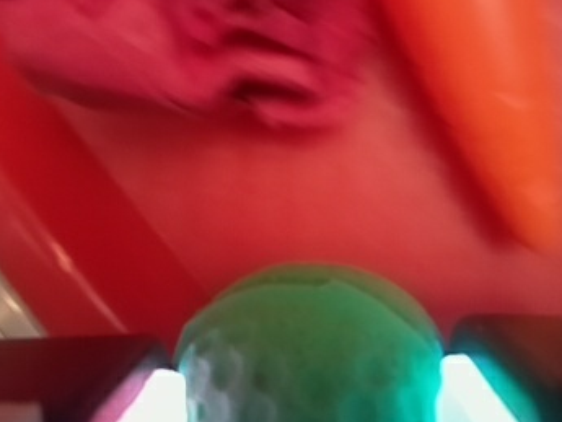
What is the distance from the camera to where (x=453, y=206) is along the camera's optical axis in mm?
92

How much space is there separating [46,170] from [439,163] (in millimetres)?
67

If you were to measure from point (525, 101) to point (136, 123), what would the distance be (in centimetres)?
6.7

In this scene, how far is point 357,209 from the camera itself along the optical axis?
94 mm

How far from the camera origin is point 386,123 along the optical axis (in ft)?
0.303

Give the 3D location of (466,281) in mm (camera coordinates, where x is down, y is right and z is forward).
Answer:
(12, 32, 92)

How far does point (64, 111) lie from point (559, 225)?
3.55 inches

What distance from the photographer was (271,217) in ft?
0.313

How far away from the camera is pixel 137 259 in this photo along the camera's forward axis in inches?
3.63

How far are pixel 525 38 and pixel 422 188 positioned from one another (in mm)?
29

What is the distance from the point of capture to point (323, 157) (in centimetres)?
9.4

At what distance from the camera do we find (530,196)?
0.085 meters

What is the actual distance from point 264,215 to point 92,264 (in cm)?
3.0

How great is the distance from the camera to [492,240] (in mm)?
91

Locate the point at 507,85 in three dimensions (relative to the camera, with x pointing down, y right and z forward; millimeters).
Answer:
(-20, 36, 83)

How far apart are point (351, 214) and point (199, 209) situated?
0.027 metres

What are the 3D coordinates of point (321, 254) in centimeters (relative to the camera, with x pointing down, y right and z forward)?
(0.8, 0.7, 9.5)

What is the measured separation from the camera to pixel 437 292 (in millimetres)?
93
